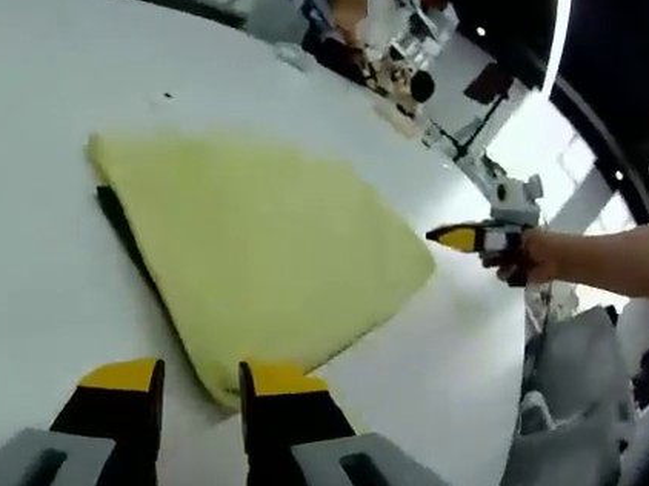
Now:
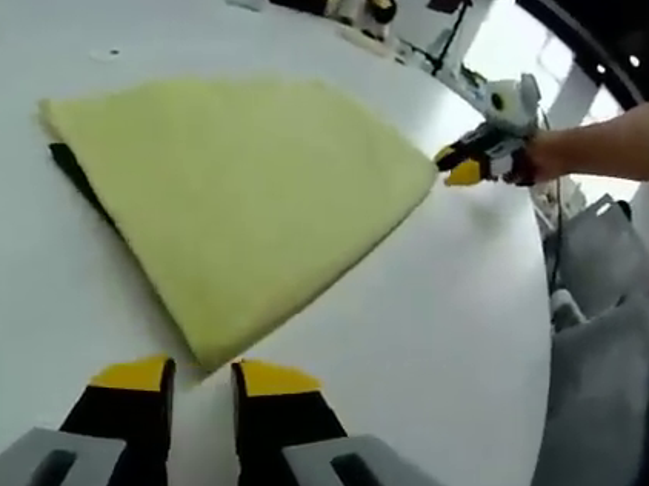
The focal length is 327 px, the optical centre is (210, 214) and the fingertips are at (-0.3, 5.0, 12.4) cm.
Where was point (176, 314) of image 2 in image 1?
[192, 356]
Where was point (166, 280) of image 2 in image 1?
[188, 328]
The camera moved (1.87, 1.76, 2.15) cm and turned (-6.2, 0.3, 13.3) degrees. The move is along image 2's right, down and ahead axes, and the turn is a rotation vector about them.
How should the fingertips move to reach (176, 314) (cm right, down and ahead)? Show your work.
Match in image 1: (192, 356)
Lens distortion: small
With the camera's turn undone = (192, 356) rotated by (6.2, -0.3, -13.3) degrees = (219, 316)
Disparity in x = 219 − 176 = 43 px
Pixels from centre = 219 − 210 = 9 px
Depth = (focal length × move right − pixels from centre × move ahead) / disparity = (327 × 1.87 − 9 × 2.15) / 43 = (611.49 − 19.35) / 43 = 592.14 / 43 = 13.8 cm
Right of the camera ≈ -1.5 cm
Down from the camera ≈ 4.4 cm
Offset = (right, down, depth) − fingertips = (-1.5, 4.4, 13.8) − (-0.3, 5.0, 12.4) = (-1.2, -0.6, 1.4) cm
Between the fingers? maybe
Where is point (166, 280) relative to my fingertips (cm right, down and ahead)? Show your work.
Match in image 1: (188, 328)
Lens distortion: small
With the camera's turn undone = (188, 328) rotated by (6.2, -0.3, -13.3) degrees = (209, 292)
Disparity in x = 209 − 166 = 43 px
Pixels from centre = 209 − 210 = -1 px
Depth = (focal length × move right − pixels from centre × move ahead) / disparity = (327 × 1.87 − (-1) × 2.15) / 43 = (611.49 − (-2.15)) / 43 = 613.64 / 43 = 14.3 cm
Right of the camera = (x − centre x) × depth / focal length = (166 − 210) × 14.3 / 327 = -1.9 cm
Down from the camera = (y − centre y) × depth / focal length = (280 − 214) × 14.3 / 327 = 2.9 cm
Offset = (right, down, depth) − fingertips = (-1.9, 2.9, 14.3) − (-0.3, 5.0, 12.4) = (-1.6, -2.1, 1.9) cm
Between the fingers? no
